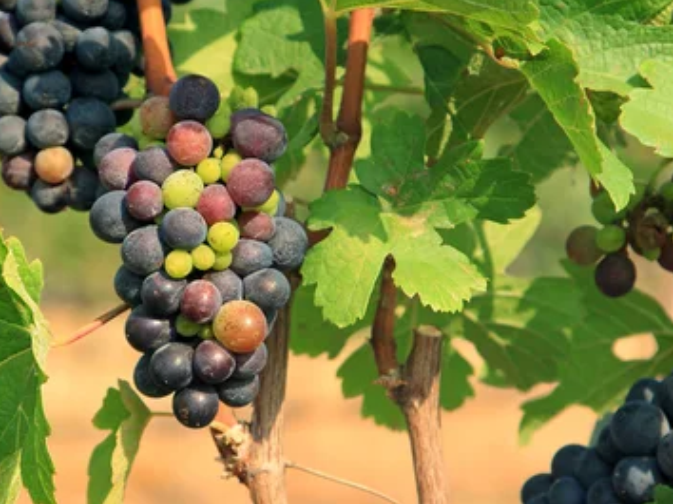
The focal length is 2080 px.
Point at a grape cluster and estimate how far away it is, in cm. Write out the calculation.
Pixel: (200, 244)
Endpoints: (189, 77), (208, 423)
Size in pixels = √((208 - 189)² + (423 - 77)²) = 347 px
Real size ≈ 11.0 cm
Depth = focal length × real size / size in pixels = 2080 × 11.0 / 347 = 65.9 cm
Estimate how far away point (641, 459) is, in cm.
74.4
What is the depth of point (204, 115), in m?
0.667
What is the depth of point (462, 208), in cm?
68.3
